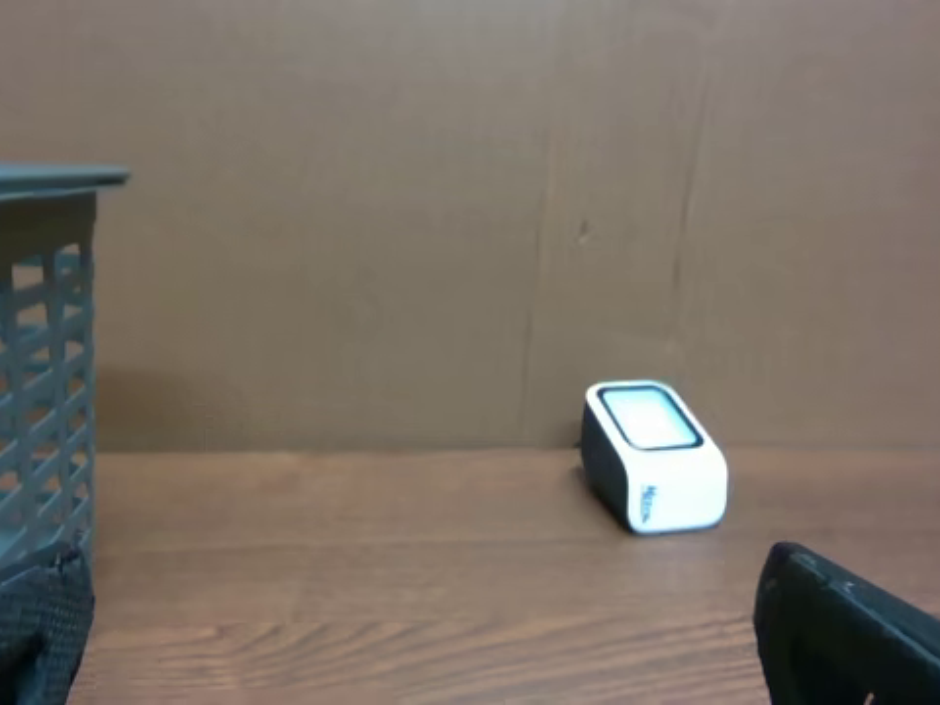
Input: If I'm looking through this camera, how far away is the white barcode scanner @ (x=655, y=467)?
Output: 505 millimetres
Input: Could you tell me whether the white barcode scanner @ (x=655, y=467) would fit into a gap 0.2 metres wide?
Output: Yep
